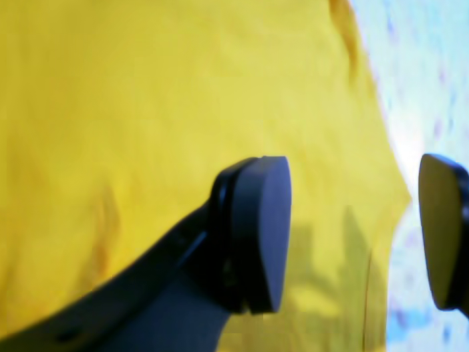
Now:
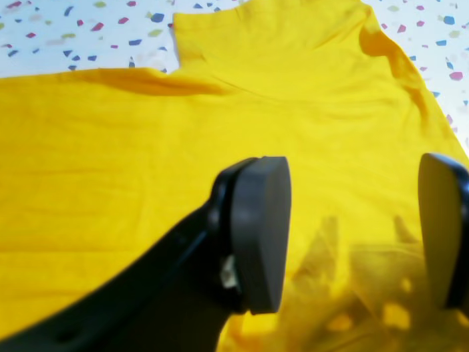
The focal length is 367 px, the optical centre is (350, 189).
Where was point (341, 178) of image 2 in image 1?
[254, 110]
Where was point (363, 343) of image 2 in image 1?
hidden
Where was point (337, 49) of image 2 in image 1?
out of view
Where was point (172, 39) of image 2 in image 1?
out of view
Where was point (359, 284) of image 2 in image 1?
hidden
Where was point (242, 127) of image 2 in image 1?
[149, 27]
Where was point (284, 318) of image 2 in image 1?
hidden
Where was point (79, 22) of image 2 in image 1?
out of view
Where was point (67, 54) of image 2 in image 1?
out of view
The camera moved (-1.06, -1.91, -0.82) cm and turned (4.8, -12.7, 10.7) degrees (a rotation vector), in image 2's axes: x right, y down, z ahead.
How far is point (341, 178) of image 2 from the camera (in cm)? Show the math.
Match in image 1: (254, 110)
Lens distortion: small
With the camera's turn undone = (254, 110) rotated by (-4.8, 12.7, -10.7) degrees = (328, 155)
Disparity in y = 155 - 178 = -23 px
Pixels from centre = 155 - 189 = -34 px
Depth = (focal length · move down - pixels from centre · move ahead) / disparity = (367 · (-1.91) - (-34) · (-0.82)) / (-23) = (-700.97 - 27.88) / (-23) = -728.85 / (-23) = 31.7 cm
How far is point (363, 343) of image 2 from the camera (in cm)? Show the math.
Match in image 1: hidden, so can't triangulate
Depth by eye ≈ 25.2 cm
